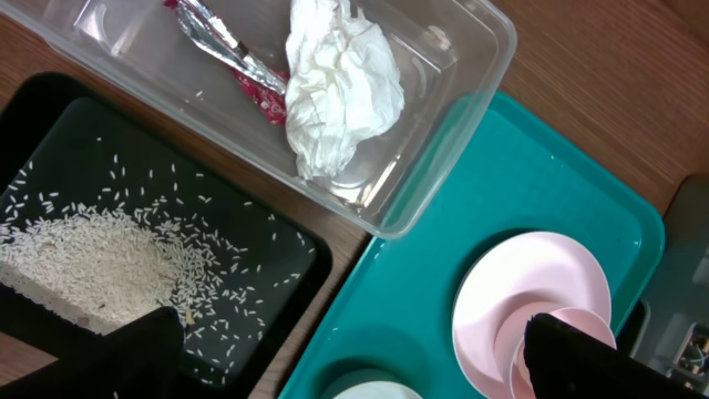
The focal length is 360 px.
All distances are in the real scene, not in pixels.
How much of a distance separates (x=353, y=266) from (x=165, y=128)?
0.701 ft

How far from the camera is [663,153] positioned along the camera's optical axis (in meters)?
0.419

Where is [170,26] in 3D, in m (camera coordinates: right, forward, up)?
(-0.161, 0.307, 0.151)

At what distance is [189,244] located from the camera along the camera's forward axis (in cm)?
32.2

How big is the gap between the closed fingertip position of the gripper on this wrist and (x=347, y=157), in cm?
24.1

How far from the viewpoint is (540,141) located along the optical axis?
1.258ft

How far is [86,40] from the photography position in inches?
11.62

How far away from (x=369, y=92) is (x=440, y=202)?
0.137 metres

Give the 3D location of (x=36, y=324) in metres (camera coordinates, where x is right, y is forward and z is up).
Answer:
(-0.271, 0.302, -0.104)

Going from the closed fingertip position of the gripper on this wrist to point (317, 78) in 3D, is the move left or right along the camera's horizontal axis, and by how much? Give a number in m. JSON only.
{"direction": "left", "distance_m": 0.030}

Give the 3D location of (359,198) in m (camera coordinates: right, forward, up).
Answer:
(0.003, 0.349, 0.002)

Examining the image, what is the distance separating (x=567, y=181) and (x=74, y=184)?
0.481 m

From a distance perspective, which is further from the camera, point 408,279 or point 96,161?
point 408,279

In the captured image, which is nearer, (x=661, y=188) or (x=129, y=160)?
(x=129, y=160)

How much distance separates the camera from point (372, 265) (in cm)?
35.8

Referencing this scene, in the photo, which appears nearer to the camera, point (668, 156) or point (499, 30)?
point (499, 30)

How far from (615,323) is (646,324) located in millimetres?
28

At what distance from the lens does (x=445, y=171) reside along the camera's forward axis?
25.7 cm

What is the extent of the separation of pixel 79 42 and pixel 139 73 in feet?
0.159

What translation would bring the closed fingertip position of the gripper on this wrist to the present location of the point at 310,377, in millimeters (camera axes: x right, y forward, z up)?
(-44, 258, -140)

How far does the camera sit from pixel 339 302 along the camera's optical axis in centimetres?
34.7

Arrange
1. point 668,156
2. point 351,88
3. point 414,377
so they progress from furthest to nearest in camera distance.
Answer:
1. point 668,156
2. point 414,377
3. point 351,88

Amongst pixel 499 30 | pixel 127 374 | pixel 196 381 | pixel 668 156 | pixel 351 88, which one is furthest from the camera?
pixel 668 156

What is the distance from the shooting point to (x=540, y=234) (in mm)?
375

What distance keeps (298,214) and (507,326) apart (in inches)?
9.45

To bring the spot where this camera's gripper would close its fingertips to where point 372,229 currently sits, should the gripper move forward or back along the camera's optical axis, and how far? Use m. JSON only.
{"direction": "forward", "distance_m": 0.167}

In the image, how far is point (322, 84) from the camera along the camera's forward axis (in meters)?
0.291
